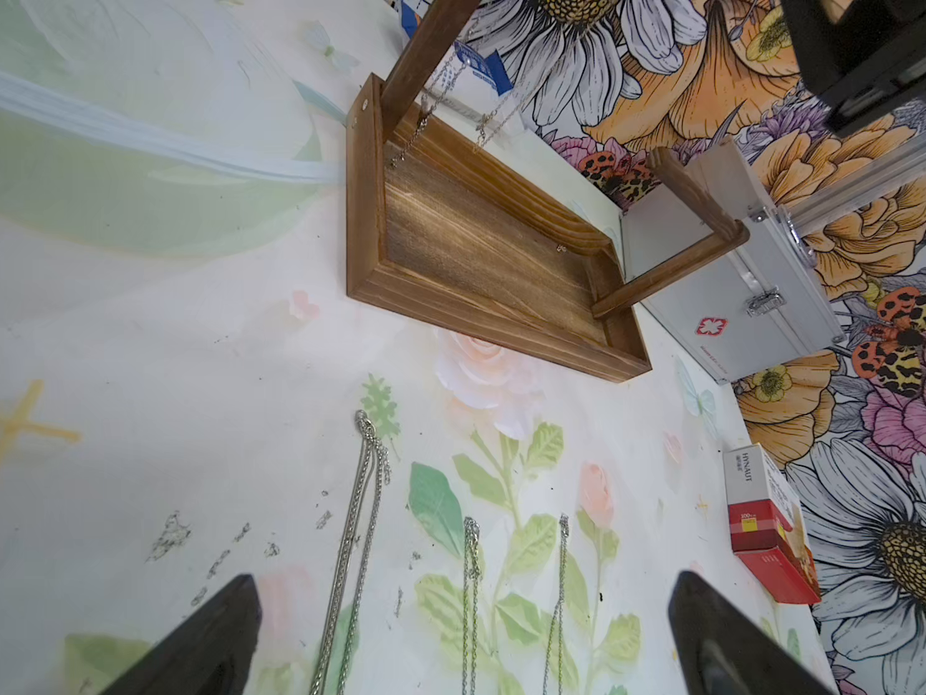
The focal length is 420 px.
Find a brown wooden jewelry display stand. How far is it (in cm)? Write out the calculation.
Pixel: (468, 253)
Endpoints: (354, 101), (637, 324)
Span in pixels = √((637 − 354)² + (324 − 101)²) = 360 px
True span ≈ 31.8 cm
Depth = focal length × true span ÷ span in pixels = 420 × 31.8 ÷ 360 = 37.1 cm
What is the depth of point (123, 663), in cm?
13.6
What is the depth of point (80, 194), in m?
0.177
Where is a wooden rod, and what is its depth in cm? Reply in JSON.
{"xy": [714, 245], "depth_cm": 36.7}
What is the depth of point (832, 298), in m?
0.691
